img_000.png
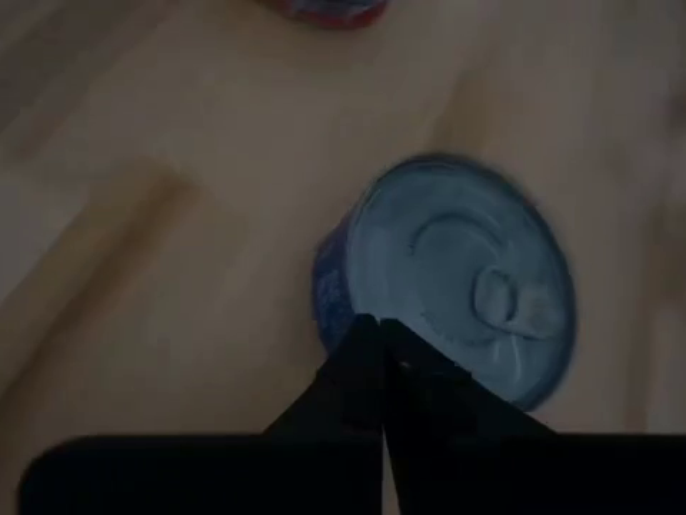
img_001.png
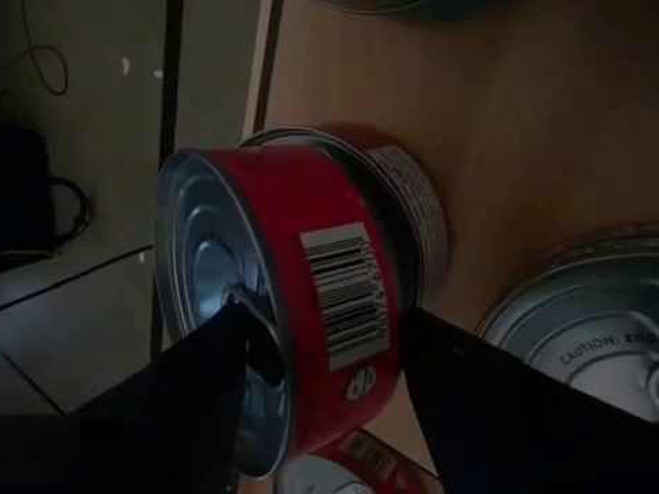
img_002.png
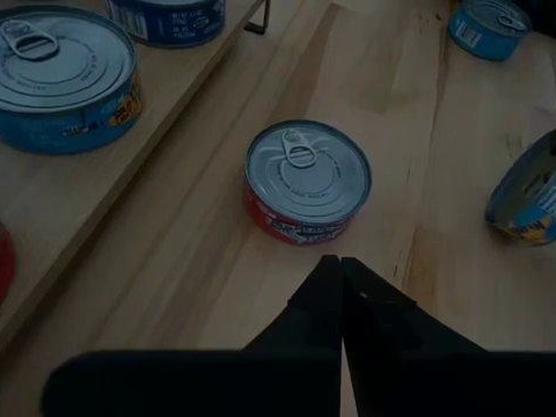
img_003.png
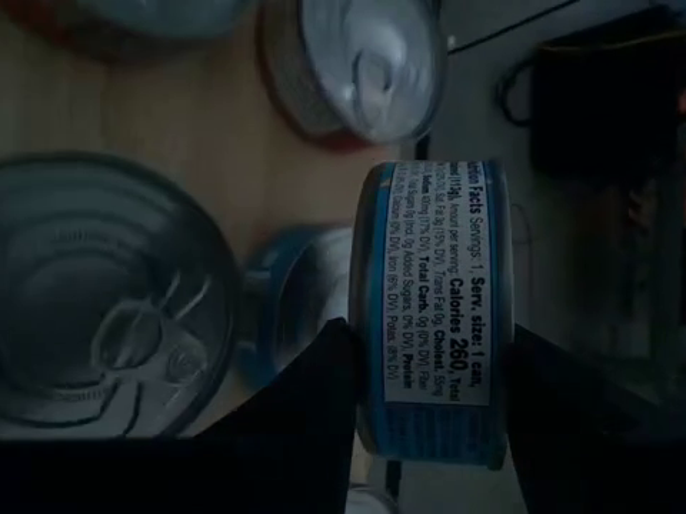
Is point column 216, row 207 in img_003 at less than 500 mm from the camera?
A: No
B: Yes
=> B
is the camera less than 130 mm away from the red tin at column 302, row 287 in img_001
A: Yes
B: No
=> A
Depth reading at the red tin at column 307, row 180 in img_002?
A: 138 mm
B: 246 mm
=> B
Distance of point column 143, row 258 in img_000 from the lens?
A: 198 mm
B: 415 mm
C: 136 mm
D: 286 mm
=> C
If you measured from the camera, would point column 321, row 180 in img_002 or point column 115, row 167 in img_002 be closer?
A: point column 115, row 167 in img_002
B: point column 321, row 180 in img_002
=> A
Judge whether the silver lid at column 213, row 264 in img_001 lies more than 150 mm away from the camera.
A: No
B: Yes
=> A
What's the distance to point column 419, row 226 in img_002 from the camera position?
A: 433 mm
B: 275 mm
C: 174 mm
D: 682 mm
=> B
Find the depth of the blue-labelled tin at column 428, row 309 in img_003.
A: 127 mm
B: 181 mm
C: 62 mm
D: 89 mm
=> D
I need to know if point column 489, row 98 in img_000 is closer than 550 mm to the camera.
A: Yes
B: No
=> A
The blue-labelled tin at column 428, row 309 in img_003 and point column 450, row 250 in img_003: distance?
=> 13 mm
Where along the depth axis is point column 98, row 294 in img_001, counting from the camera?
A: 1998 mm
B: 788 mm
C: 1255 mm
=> A
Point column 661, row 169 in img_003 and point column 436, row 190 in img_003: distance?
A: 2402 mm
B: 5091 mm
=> A
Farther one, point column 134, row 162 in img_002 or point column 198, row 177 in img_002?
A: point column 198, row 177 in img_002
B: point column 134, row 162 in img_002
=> A
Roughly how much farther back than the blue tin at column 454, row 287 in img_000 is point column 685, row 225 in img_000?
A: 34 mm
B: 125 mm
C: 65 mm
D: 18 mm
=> B
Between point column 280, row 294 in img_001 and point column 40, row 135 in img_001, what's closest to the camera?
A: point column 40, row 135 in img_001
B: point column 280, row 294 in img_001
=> B
